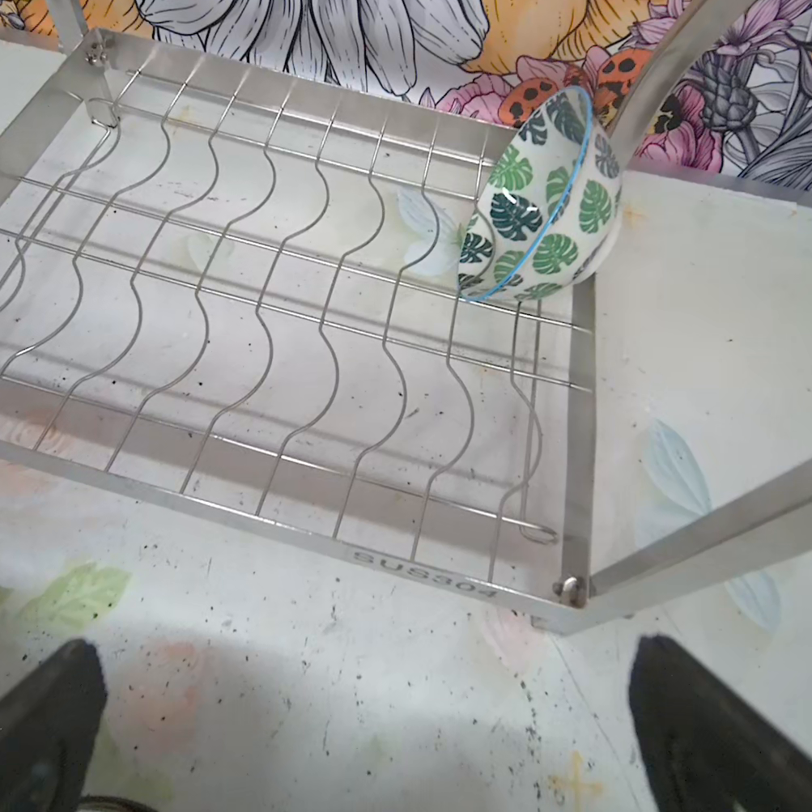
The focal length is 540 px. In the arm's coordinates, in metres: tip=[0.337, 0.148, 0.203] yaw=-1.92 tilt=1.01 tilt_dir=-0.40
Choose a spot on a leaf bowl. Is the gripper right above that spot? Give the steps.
Leaf bowl: pixel (536, 243)
Going straight down, the gripper lands at: (333, 692)
Gap right in the image ≈ 0.093 m
Gap up in the image ≈ 0.174 m
Image right, in the arm's axes = (cos(yaw), sin(yaw)) = (cos(-1.92), sin(-1.92)) = (-0.342, -0.940)
Image up, in the arm's axes = (-sin(yaw), cos(yaw)) = (0.940, -0.342)
Move = gap right × image right + gap up × image up = 0.093 × (-0.342, -0.940) + 0.174 × (0.940, -0.342) = (0.132, -0.147) m
New position = tip + move = (0.337, 0.148) + (0.132, -0.147) = (0.469, 0.001) m
Distance to move = √(0.132² + (-0.147)²) = 0.198 m
Lined up (within 0.02 m)? 0.198 ≥ 0.02, so no
